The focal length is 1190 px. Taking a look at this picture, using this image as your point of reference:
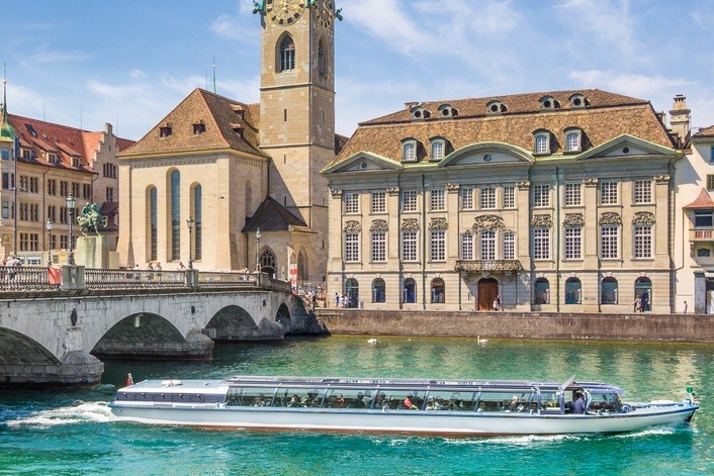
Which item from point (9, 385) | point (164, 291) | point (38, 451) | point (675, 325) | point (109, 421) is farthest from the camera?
point (675, 325)

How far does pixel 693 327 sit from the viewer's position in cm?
7166

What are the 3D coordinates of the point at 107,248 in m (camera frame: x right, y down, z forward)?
(-13.61, 0.58, 64.13)

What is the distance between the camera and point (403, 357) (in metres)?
64.4

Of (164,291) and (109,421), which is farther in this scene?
(164,291)

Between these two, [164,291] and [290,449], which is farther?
[164,291]

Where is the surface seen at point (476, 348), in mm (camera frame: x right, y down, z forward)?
(6773, 6245, 69825)

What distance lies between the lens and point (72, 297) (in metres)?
48.3

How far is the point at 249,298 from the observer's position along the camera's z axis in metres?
74.5

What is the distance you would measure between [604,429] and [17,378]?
24.5m

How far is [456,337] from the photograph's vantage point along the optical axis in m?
76.8

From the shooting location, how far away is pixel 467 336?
251ft

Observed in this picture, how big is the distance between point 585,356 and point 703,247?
58.0ft

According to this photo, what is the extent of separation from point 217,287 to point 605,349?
2220cm

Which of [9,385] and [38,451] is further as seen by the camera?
[9,385]

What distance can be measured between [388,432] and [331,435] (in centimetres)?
188

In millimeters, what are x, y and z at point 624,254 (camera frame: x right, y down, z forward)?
(17693, 969, 81467)

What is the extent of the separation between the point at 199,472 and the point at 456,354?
34.9 meters

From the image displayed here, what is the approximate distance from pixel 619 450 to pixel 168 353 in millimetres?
34054

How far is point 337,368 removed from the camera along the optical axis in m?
58.5

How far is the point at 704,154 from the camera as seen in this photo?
7912 cm

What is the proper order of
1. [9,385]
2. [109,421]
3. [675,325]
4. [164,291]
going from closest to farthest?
[109,421] → [9,385] → [164,291] → [675,325]

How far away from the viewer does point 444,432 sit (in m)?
39.1
